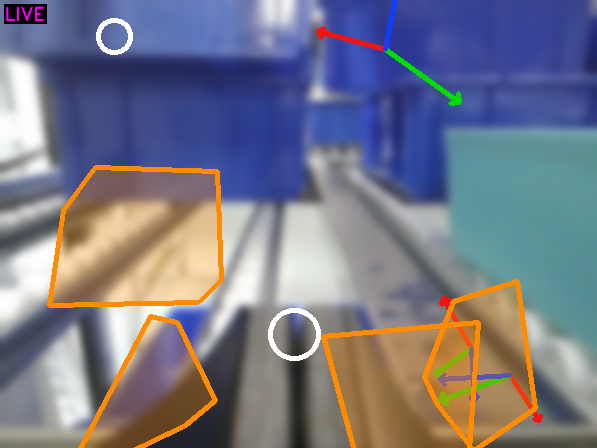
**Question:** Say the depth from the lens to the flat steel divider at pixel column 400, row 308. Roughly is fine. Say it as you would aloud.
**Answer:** twenty-nine centimetres

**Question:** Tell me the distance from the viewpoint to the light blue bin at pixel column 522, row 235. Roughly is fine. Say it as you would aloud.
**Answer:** twenty-eight centimetres

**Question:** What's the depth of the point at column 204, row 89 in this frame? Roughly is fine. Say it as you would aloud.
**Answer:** fifty-seven centimetres

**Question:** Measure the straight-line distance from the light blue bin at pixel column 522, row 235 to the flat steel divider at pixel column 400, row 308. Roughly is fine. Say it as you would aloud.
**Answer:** nine centimetres

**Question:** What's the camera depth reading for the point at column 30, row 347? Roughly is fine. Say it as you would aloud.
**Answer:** twenty-nine centimetres

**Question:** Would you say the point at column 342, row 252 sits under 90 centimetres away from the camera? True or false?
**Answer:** true

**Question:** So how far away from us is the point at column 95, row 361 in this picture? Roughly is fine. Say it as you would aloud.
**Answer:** one hundred centimetres

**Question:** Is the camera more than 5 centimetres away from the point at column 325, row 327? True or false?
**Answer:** true

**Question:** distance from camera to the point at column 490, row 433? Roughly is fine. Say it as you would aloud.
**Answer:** seventeen centimetres

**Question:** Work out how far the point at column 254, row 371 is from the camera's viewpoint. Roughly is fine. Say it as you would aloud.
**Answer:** eight centimetres

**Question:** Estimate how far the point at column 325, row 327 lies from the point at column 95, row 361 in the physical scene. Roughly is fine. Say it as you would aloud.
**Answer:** one hundred four centimetres

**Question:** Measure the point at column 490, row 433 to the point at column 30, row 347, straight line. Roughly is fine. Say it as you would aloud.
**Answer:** twenty-six centimetres

